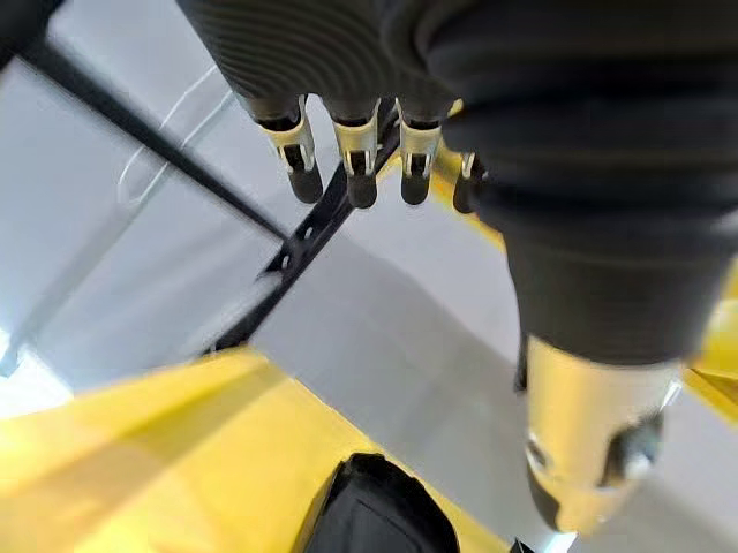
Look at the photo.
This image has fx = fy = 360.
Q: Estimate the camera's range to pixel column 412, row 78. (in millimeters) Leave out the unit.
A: 71
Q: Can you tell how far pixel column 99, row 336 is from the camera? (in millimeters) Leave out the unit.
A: 894
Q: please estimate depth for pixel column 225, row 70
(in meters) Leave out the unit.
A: 0.082
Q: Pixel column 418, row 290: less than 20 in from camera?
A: no
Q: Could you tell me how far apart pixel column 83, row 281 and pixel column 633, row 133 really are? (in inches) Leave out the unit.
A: 44.5
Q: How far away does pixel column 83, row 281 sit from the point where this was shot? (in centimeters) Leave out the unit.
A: 89.0
